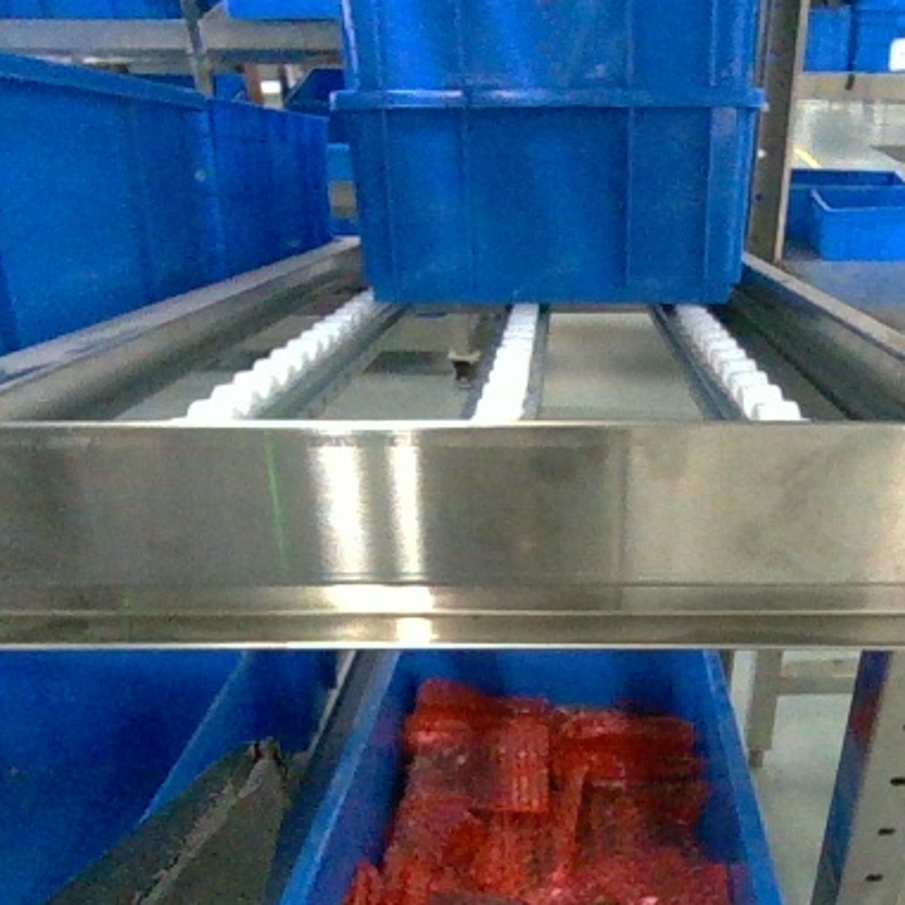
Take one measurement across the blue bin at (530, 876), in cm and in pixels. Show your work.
Physical size: about 34.1 cm
Endpoints: (293, 876), (773, 876)
Size in pixels = 773 - 293 = 480 px
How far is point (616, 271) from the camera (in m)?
0.813
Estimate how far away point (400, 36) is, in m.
0.755
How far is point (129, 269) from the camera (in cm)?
68.3
